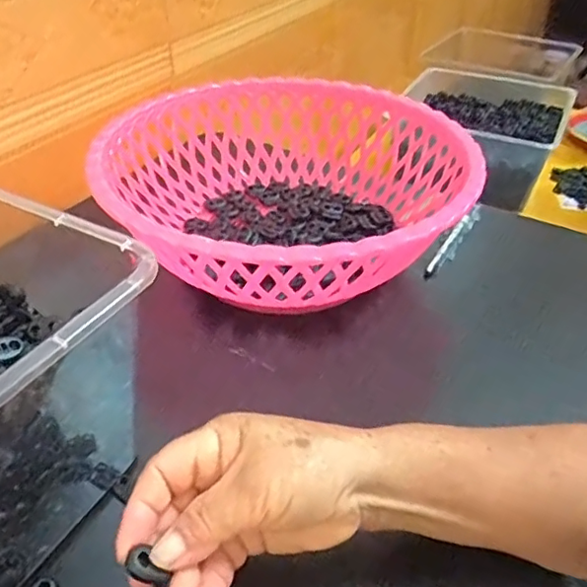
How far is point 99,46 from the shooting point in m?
0.564

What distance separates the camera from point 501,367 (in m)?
1.193

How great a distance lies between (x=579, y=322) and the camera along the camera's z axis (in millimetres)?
1079

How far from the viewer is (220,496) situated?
0.254 metres

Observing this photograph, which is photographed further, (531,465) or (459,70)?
(459,70)

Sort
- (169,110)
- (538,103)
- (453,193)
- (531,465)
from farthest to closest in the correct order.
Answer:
(538,103) → (169,110) → (453,193) → (531,465)

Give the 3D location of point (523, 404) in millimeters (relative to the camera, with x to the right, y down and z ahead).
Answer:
(479, 232, 1234)

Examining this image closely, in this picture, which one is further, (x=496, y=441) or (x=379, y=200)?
(x=379, y=200)

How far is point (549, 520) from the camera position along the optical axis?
285 mm

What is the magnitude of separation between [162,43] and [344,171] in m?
0.251

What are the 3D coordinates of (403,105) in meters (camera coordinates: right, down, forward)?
(0.100, -0.170, 0.532)

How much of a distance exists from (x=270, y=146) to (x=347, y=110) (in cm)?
8.3

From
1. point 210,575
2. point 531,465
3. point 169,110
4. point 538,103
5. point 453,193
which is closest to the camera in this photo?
point 210,575

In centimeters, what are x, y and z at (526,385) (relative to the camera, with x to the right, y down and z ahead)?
(47.5, 18.7, 120.8)

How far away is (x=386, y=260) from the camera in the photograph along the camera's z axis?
37.8 centimetres

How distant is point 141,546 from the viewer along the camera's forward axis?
0.252 metres

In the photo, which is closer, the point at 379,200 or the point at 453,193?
the point at 453,193

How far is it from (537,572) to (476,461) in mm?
81

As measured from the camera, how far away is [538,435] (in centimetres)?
30.4

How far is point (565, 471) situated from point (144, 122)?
1.398ft

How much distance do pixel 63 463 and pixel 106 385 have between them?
1.69 inches

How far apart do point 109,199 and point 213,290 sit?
95 mm

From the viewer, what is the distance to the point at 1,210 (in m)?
0.478
